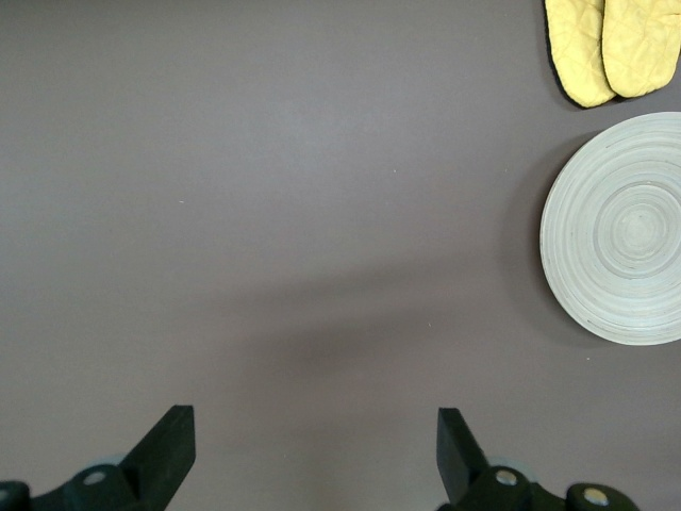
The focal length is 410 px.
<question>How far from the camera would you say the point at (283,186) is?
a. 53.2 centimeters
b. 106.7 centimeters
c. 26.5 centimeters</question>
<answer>a</answer>
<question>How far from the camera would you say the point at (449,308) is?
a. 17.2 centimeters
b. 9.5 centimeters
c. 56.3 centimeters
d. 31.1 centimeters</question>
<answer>c</answer>
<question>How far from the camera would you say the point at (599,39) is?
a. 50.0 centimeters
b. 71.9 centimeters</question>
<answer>a</answer>
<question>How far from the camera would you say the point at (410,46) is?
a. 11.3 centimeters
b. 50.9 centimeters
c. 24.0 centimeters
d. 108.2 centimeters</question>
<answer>b</answer>
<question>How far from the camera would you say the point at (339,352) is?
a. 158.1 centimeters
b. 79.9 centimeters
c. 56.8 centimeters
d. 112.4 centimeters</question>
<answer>c</answer>
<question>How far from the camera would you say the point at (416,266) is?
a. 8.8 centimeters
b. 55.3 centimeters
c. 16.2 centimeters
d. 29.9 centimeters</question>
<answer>b</answer>
